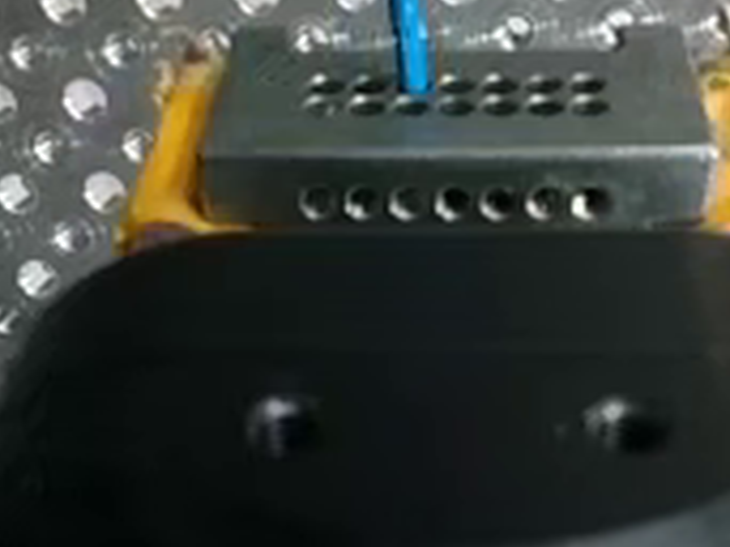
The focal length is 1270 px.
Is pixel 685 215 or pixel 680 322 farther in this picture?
pixel 685 215

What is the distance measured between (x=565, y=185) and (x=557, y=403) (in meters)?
0.044

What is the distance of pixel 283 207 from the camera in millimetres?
122

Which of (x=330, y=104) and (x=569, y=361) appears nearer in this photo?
(x=569, y=361)

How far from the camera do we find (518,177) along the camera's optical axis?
118mm

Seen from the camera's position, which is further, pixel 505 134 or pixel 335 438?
pixel 505 134

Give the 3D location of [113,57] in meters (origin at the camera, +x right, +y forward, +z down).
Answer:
(-0.052, 0.268, -0.044)

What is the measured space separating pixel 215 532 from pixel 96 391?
0.015 metres

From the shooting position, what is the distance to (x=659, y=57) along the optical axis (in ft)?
0.425

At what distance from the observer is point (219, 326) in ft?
0.283

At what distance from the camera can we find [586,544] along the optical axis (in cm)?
6.9

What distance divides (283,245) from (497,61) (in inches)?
1.79

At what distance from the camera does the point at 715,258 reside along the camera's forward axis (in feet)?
0.297

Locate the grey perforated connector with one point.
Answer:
(454, 104)

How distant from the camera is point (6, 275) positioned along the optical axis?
29.4cm

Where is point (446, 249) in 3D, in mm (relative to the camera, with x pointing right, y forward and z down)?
(6, 93, -2)

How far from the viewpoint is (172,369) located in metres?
0.083
